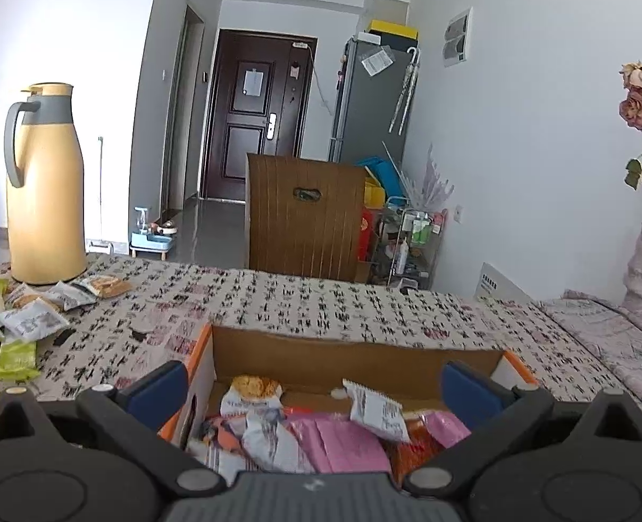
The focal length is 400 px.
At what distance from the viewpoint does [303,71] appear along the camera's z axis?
435.9 cm

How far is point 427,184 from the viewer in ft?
8.095

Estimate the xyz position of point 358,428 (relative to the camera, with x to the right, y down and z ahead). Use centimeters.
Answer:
(3.1, 13.4, 29.9)

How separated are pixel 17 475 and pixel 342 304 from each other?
0.600 metres

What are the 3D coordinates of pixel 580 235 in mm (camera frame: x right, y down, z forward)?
(811, -82, 1051)

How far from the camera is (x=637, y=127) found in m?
0.534

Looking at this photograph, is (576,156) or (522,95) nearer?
(576,156)

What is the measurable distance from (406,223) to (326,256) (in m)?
0.950

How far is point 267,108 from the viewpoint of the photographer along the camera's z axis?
447.8 centimetres

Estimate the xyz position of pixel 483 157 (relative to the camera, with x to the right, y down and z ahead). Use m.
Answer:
(0.774, -0.493, 1.747)

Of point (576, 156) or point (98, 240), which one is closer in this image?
point (576, 156)

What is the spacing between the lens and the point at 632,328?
62.5 centimetres

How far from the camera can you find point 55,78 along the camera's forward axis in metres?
2.157

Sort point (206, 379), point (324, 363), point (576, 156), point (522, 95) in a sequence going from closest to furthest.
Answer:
1. point (206, 379)
2. point (324, 363)
3. point (576, 156)
4. point (522, 95)

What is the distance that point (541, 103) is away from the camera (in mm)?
1272

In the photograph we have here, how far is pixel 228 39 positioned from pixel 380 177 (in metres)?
2.890

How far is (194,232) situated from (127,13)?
191.9 centimetres

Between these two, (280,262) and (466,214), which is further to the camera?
(466,214)

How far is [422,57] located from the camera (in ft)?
8.931

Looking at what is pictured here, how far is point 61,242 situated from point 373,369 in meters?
0.491

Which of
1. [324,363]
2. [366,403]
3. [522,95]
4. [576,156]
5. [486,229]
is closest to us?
[366,403]

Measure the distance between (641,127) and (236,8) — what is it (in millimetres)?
4687

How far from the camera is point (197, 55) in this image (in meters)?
3.542
